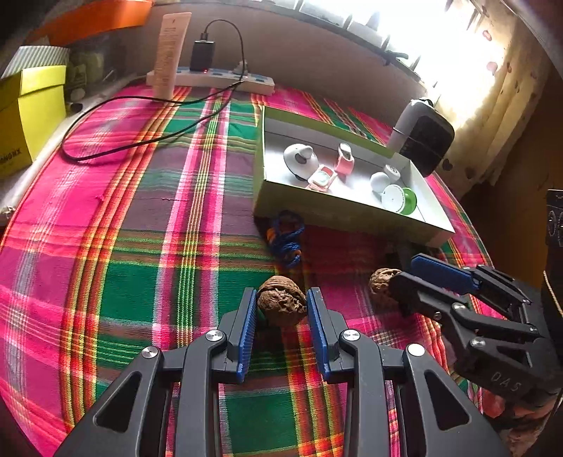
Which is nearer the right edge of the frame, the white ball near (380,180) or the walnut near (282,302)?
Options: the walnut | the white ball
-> the white ball
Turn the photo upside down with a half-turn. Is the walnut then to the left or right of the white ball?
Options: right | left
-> right
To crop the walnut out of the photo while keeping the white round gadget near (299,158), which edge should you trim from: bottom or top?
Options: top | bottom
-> bottom
